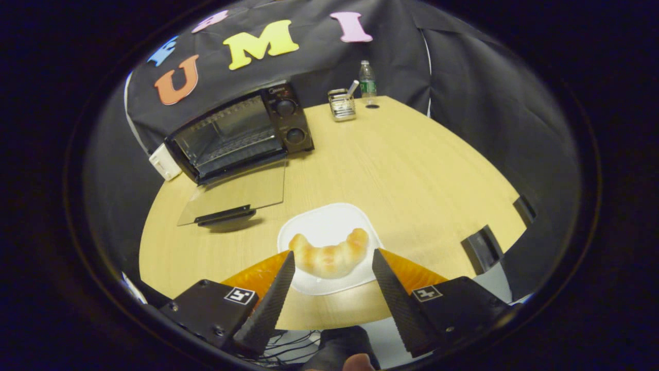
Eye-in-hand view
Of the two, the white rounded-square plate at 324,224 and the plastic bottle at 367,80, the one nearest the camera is the white rounded-square plate.
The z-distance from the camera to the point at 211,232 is 275 mm.
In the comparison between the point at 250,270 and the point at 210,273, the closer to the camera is the point at 250,270.
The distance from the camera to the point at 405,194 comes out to 261 mm.
